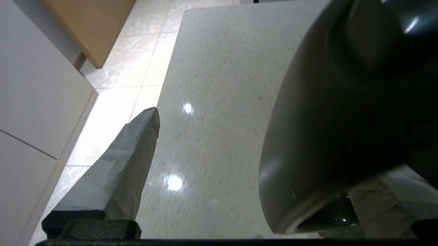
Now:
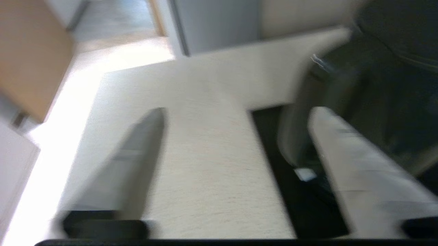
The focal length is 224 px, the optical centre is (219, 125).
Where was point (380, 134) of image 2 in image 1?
out of view
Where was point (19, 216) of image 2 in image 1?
[76, 154]
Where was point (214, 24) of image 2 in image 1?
out of view
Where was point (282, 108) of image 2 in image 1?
out of view
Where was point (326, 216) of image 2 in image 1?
out of view
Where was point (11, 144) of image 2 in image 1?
[73, 84]
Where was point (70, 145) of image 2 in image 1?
[125, 95]
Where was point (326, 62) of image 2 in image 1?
moved
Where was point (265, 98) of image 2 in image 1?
out of view
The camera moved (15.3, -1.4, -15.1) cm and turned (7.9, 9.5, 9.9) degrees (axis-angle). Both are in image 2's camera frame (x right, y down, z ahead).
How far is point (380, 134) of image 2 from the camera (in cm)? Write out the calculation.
Match in image 1: out of view, so can't triangulate
Depth by eye ~ 20.6 cm
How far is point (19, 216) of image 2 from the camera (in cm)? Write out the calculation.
Match in image 1: (76, 154)
Lens distortion: small
Corrected for the turn = (76, 154) rotated by (-7.9, -9.5, -9.9) degrees = (22, 225)
Parallax in y = 225 - 216 = 9 px, too small to triangulate
Depth by eye ~ 135.6 cm
